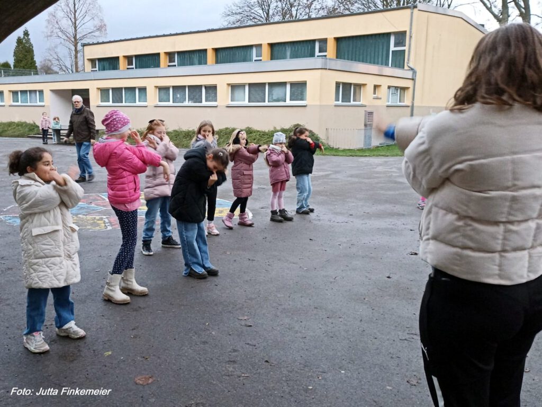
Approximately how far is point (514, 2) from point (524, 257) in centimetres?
3639

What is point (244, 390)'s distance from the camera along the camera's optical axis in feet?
10.9

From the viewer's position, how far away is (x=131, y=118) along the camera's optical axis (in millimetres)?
31375

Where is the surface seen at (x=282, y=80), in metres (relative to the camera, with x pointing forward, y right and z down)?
(24.66, 0.58, -6.01)

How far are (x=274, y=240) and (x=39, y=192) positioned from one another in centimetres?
414

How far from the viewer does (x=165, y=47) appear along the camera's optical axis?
3750 centimetres

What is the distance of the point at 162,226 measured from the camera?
695 centimetres

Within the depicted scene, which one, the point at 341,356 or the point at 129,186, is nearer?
the point at 341,356

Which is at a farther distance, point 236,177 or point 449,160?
point 236,177

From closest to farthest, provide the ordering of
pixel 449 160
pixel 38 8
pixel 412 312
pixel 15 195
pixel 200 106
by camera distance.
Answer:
pixel 449 160
pixel 38 8
pixel 15 195
pixel 412 312
pixel 200 106

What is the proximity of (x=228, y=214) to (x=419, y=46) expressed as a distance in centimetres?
2538

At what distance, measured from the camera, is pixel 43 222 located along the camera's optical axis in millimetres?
3768

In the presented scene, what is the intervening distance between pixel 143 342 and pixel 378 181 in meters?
10.6

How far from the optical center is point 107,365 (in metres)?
3.61

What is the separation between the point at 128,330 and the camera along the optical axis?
4.20m

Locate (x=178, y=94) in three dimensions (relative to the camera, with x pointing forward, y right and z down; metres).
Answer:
(29.30, -5.38, -6.37)

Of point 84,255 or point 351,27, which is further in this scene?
point 351,27

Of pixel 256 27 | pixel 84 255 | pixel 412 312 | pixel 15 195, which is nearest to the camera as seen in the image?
pixel 15 195

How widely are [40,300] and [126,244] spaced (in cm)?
119

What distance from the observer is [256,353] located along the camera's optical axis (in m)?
3.83

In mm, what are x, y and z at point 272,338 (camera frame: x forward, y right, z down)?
(4090, 15, 1100)

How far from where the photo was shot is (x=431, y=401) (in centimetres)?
321

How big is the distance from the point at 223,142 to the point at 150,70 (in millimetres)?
8347
